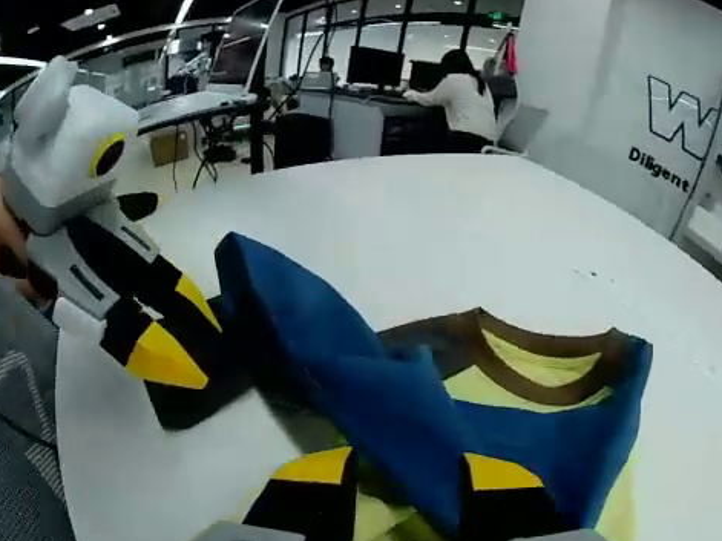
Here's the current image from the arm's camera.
Is it point x=272, y=221 or point x=374, y=442 that's closer to the camera?
Answer:
Point x=374, y=442.
how far between point x=529, y=422 and point x=259, y=434
Roughly is fine.
Answer:
7 inches.
What distance separates point x=603, y=327 from the camera? Roughly is fine.
Answer:
11 inches.
Measure the straight-line distance from point x=374, y=442 to point x=532, y=459. Roughly is fine.
Answer:
4 inches.
closer to camera: point x=253, y=488 or point x=529, y=422?
Answer:
Point x=253, y=488.
What's the as-the-crow-flies distance from point x=253, y=488 to point x=603, y=327? Roughly is fine.
Answer:
14 inches.
